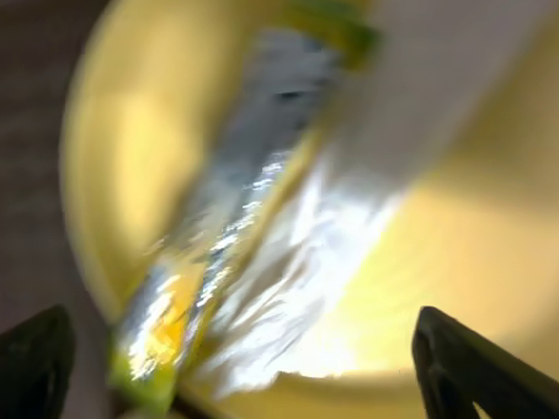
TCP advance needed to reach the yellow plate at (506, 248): 1.7 in
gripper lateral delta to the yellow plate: 3.5 in to the right
